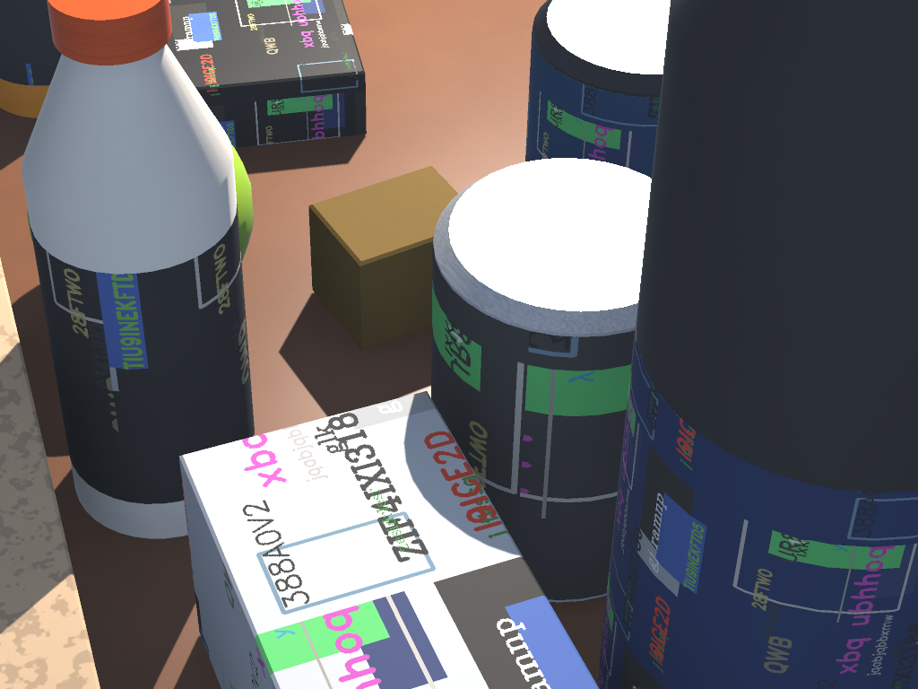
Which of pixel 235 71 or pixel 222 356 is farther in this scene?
pixel 235 71

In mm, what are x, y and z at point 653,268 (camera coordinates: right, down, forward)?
(38, -15, 365)

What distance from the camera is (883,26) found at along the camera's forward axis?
301mm

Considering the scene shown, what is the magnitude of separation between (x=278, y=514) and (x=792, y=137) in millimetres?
197

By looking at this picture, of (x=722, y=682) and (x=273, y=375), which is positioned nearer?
(x=722, y=682)

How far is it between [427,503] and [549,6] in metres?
0.17

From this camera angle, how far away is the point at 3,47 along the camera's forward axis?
0.70 meters

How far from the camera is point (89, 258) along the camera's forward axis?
48.2cm

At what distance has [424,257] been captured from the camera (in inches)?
23.77

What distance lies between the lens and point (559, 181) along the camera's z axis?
0.50m

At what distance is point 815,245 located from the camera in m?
0.32

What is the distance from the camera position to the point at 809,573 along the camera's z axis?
372mm

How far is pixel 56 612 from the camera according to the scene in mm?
447

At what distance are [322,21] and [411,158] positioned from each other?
68mm

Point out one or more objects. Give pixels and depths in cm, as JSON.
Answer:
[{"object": "bottle", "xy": [136, 263], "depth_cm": 48.2}, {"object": "can", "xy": [542, 353], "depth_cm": 46.9}]

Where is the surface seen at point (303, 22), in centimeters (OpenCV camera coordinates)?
(-6.0, -12.5, 71.6)

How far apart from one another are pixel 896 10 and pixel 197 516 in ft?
0.79

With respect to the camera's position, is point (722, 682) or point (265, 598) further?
point (265, 598)
